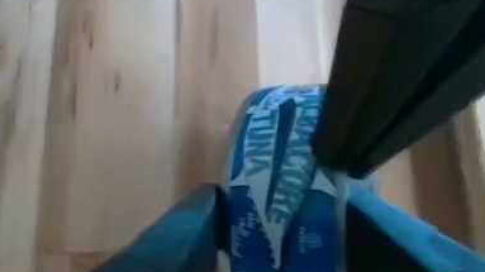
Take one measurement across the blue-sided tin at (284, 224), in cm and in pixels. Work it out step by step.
True size ~ 2.6 cm
Edges: (231, 230), (343, 218)
Size in the image = sqrt((343 - 231)**2 + (230 - 218)**2) = 113 px
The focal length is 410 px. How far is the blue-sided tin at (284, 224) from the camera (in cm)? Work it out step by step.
Distance = focal length * true size / size in the image = 410 * 2.6 / 113 = 9.4 cm
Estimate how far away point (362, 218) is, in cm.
8.5
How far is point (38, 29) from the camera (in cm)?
12.8
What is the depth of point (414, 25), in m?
0.076
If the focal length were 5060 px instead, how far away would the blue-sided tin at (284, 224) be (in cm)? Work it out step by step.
Distance = focal length * true size / size in the image = 5060 * 2.6 / 113 = 116.4 cm
